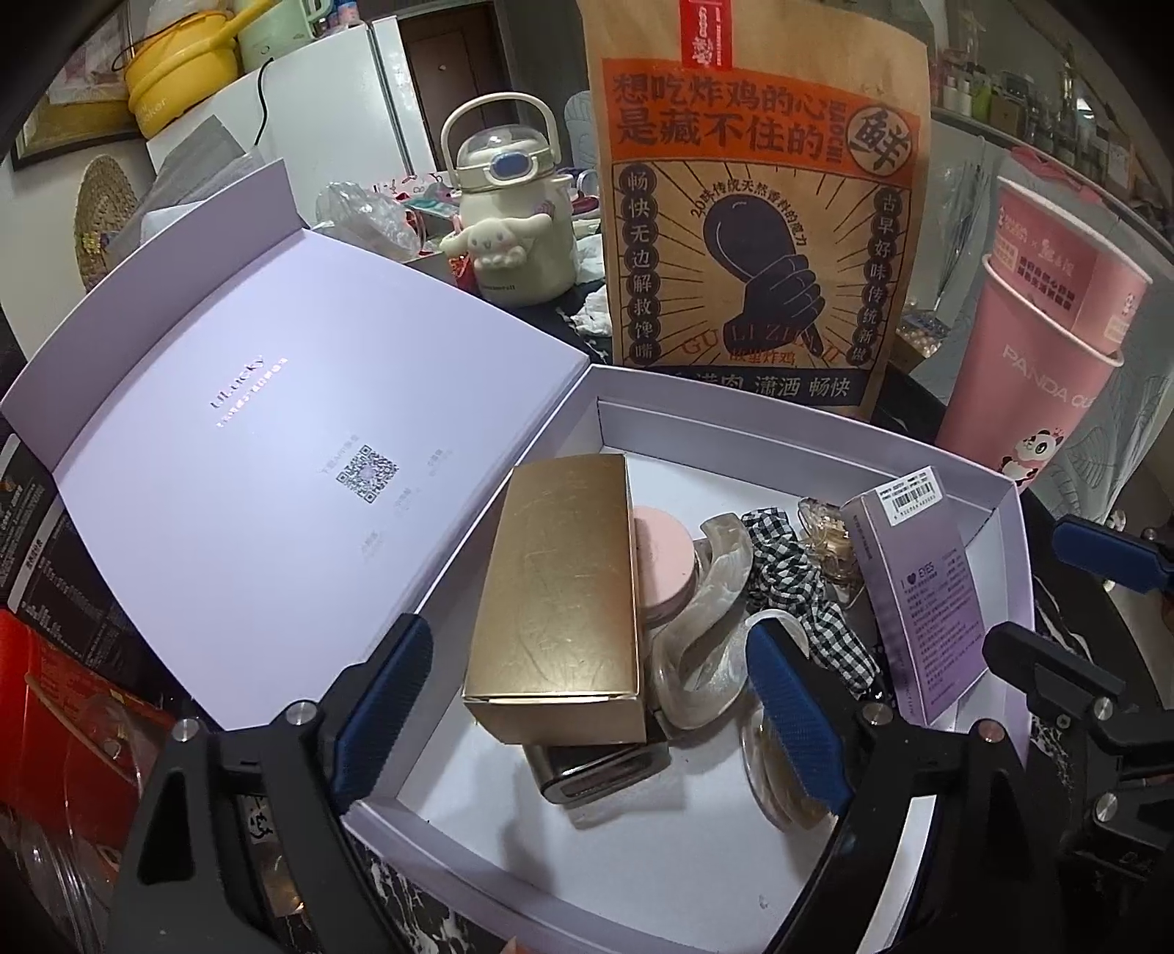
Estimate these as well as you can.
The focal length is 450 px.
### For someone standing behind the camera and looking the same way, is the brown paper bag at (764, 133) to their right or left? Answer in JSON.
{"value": "right"}

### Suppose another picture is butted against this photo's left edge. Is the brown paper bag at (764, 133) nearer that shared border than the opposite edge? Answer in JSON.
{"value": "no"}

